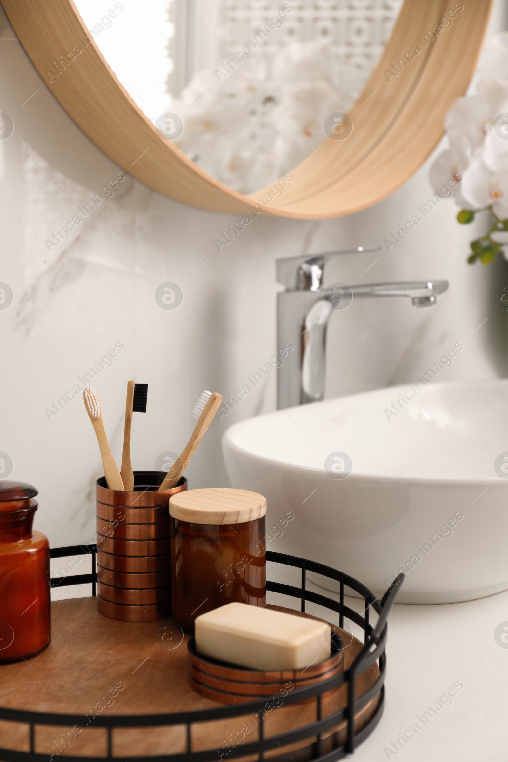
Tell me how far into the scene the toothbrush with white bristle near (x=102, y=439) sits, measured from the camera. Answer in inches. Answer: 27.9
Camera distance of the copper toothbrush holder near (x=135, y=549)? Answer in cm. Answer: 70.3
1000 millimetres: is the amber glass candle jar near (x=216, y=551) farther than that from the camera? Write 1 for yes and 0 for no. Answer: 0
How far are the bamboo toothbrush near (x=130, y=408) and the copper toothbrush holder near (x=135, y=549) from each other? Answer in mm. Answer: 108
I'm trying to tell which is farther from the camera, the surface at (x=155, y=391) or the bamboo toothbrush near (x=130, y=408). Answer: surface at (x=155, y=391)
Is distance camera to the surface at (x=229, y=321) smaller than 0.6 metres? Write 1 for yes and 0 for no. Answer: 0
